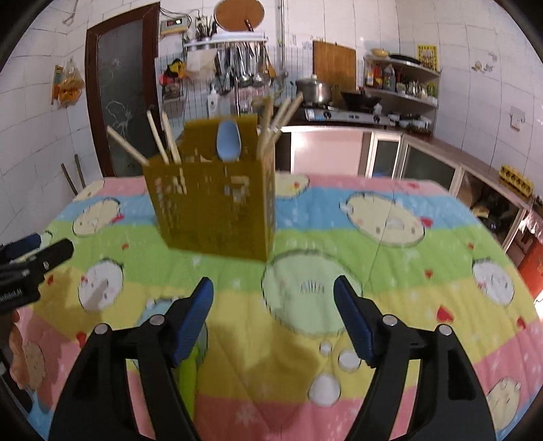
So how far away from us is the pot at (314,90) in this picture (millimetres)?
1109 millimetres

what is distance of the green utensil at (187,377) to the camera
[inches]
4.9 inches

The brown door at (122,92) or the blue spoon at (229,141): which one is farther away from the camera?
The brown door

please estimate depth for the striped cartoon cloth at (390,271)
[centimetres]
22.6 centimetres

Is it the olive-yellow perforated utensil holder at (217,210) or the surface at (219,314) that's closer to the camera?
The surface at (219,314)

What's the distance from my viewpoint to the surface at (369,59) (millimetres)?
1317 millimetres

